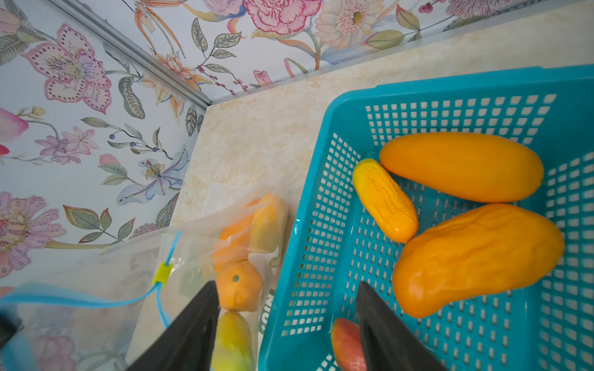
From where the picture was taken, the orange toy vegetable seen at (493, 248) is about 7.5 inches away.
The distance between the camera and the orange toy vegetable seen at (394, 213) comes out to 9.9 inches.
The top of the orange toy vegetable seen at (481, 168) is 3.0 inches above the table.
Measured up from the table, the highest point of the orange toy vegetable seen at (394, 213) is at 2.4 inches.
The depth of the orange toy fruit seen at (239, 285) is 9.2 inches.
